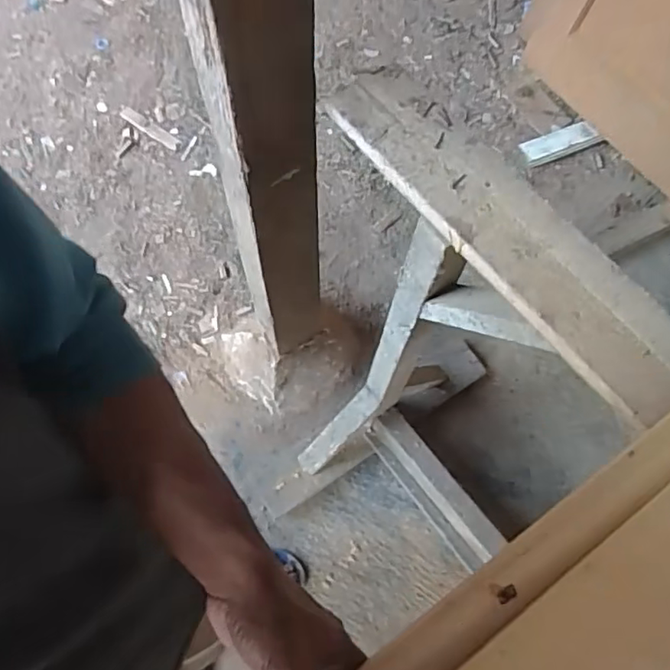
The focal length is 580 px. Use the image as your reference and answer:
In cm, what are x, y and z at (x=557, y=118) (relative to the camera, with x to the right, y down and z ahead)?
(68.1, -66.2, 177.5)

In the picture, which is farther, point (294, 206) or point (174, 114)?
point (174, 114)

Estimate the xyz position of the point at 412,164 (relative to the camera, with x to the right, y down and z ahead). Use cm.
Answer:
(8.3, -18.2, 62.4)

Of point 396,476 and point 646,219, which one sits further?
point 646,219

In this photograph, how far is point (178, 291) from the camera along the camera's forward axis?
4.739 feet

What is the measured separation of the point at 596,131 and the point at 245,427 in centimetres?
135.4

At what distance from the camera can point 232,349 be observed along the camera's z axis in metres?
1.362

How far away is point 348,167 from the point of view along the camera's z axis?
1.601 m

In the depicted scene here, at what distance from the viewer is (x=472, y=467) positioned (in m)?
1.373

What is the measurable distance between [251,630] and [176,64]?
175.9cm

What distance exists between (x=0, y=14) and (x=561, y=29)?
1.719 m

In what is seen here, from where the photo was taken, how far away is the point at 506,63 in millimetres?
1834

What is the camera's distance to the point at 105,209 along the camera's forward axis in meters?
1.536

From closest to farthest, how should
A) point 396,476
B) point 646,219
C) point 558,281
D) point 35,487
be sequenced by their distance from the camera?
point 35,487 < point 558,281 < point 396,476 < point 646,219

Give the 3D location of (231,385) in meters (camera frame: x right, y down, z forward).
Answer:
(-0.244, 0.119, 1.379)

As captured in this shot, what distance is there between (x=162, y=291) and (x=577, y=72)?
54.79 inches

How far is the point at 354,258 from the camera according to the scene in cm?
153.6

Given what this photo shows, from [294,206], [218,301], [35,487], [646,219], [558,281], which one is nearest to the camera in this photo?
[35,487]

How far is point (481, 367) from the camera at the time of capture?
141.0cm

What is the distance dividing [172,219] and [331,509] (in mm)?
833

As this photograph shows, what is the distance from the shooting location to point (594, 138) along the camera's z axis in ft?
5.736

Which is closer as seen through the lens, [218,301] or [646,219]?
[218,301]

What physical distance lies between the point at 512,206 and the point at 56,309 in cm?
46.0
